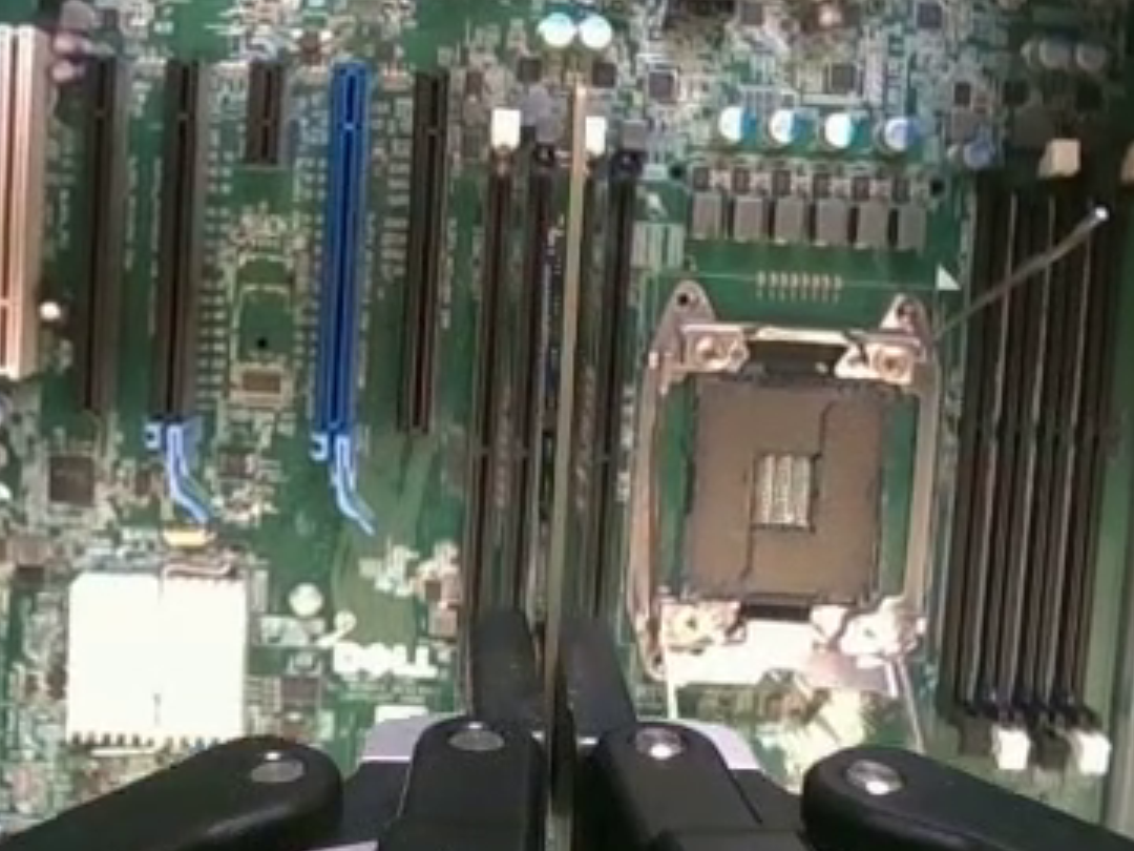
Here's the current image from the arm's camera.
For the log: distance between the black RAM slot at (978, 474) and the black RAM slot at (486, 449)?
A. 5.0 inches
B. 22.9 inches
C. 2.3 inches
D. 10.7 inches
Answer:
A
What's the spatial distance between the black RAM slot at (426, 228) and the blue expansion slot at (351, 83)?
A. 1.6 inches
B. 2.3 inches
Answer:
A
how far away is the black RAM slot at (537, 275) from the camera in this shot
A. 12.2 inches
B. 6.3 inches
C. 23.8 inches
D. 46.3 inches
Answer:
A
